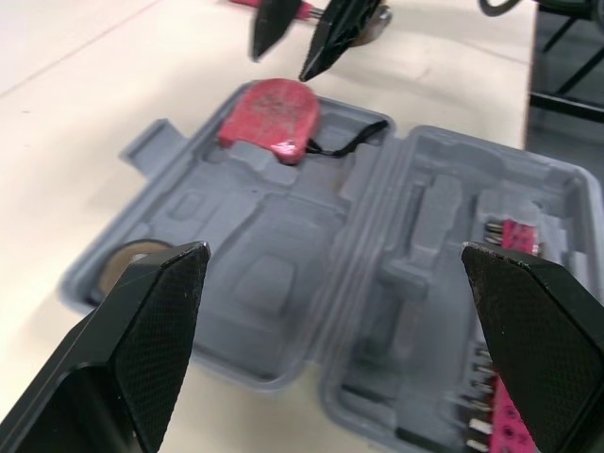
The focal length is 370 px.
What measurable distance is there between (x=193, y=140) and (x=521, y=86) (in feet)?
0.935

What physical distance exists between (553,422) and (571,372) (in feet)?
0.037

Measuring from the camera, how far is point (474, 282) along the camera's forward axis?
0.096m

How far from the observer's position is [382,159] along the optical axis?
0.229 meters

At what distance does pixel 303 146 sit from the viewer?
24.1cm

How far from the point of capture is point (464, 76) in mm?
331

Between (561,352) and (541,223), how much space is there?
0.176 metres

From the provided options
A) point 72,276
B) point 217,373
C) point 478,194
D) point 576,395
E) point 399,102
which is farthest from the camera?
point 399,102

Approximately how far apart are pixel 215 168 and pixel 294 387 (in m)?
0.140

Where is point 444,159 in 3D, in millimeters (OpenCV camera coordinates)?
(94, -43, 243)

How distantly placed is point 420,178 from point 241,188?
11.0 cm

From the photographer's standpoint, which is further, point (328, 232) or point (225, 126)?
point (225, 126)

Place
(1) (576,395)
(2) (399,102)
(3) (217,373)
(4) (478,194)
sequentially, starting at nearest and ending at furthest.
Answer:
(1) (576,395) < (3) (217,373) < (4) (478,194) < (2) (399,102)

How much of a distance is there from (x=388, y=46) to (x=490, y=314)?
34.2cm

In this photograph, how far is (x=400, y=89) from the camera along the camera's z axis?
12.40 inches

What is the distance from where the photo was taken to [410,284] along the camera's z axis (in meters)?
0.187

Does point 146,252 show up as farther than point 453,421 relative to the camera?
Yes

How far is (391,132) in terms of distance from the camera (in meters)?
0.249

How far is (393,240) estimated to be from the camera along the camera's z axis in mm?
197

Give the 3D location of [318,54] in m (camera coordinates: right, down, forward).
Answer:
(0.009, -0.090, 0.194)

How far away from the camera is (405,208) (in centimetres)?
21.0

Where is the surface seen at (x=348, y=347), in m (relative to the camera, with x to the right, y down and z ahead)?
(0.020, 0.052, 0.157)
